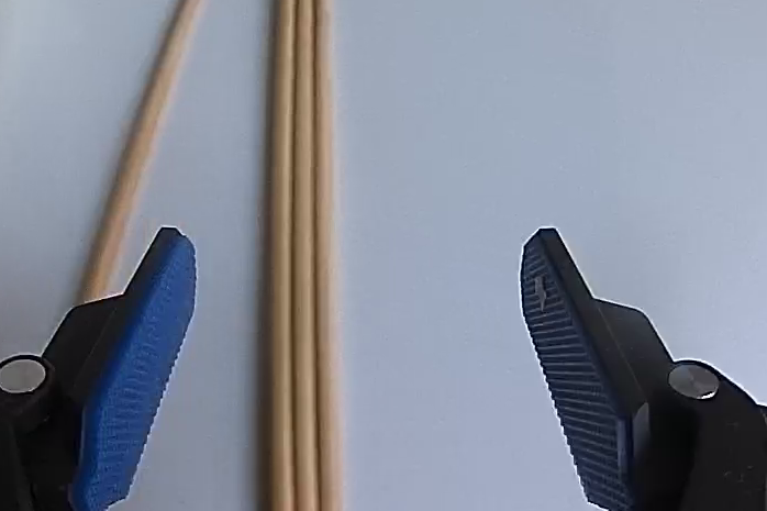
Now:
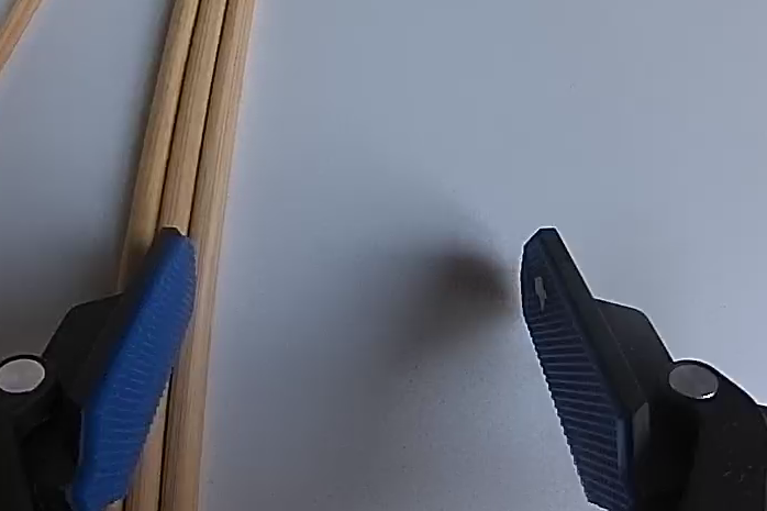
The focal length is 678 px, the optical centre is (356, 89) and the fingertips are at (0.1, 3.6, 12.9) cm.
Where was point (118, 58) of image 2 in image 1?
[236, 161]
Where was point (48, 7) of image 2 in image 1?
[169, 114]
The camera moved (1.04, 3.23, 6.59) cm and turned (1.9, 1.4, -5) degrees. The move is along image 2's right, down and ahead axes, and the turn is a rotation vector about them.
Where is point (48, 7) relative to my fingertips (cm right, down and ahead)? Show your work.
In image 1: (169, 114)
Lens distortion: large, but it mostly cancels out here
With the camera's turn undone = (169, 114) rotated by (-1.9, -1.4, 5) degrees = (148, 120)
Parallax in y = 120 - 7 = 113 px
Pixels from centre = 120 - 89 = 31 px
Depth = (focal length * move down - pixels from centre * move ahead) / parallax = (678 * 3.23 - 31 * 6.59) / 113 = (2189.94 - 204.29) / 113 = 1985.65 / 113 = 17.6 cm
Right of the camera ~ -8.7 cm
Down from the camera ~ -2.3 cm
Offset = (right, down, depth) - fingertips = (-8.7, -2.3, 17.6) - (0.1, 3.6, 12.9) = (-8.8, -5.9, 4.7) cm
Would the fingertips close on that exact spot? no
